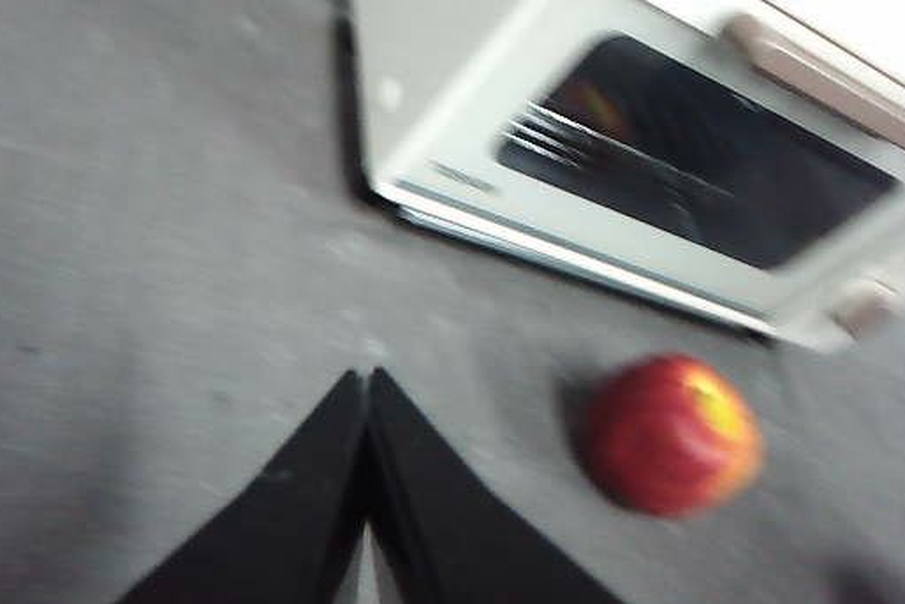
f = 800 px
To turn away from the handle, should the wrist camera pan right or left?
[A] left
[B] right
A
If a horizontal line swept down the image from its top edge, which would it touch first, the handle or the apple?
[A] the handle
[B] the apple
A
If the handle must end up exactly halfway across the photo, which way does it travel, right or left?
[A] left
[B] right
A
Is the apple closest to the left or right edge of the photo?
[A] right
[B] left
A
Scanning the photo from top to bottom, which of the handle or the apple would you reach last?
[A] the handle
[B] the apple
B
